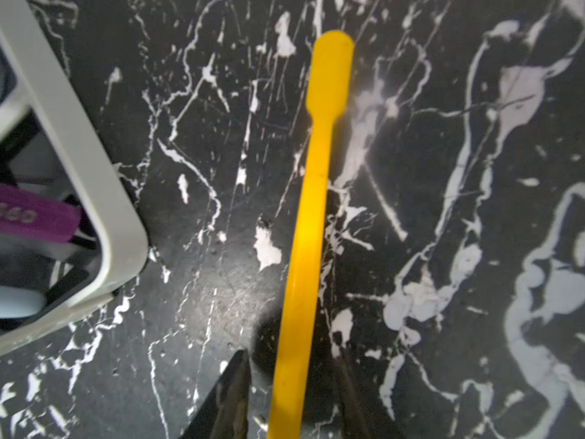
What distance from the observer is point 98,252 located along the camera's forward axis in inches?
3.60

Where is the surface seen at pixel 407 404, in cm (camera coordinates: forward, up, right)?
(8.5, -6.0, 4.0)

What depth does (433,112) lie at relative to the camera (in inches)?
3.02

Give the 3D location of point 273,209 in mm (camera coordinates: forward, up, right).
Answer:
(87, 3, -7)

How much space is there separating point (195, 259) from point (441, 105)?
0.317 ft

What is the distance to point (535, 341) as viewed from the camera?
7.7 cm

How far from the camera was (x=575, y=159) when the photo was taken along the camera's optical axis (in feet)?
0.237

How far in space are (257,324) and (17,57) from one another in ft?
0.411

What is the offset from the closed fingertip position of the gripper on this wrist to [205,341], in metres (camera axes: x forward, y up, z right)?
(0.000, 0.007, -0.034)

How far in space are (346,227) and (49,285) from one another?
119mm

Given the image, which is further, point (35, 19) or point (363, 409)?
point (35, 19)

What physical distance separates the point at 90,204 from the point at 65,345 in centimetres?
6.7

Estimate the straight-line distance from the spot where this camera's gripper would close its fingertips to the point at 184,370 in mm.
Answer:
44

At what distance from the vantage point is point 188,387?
98 millimetres

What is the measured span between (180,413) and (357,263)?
0.302ft

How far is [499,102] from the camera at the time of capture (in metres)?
0.074

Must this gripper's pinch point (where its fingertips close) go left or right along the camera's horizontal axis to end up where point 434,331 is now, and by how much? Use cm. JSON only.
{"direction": "right", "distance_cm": 4.7}

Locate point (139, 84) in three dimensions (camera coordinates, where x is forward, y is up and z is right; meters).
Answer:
(0.091, 0.046, -0.056)

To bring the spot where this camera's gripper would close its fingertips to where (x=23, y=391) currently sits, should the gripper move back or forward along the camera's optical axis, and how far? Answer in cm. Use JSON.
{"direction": "forward", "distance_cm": 1.8}

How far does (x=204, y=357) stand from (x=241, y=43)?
0.108 m

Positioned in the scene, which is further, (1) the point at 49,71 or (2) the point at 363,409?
(1) the point at 49,71

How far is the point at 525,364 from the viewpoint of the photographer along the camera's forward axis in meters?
0.078

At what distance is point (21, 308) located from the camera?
0.289ft

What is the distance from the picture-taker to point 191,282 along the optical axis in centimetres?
9.4
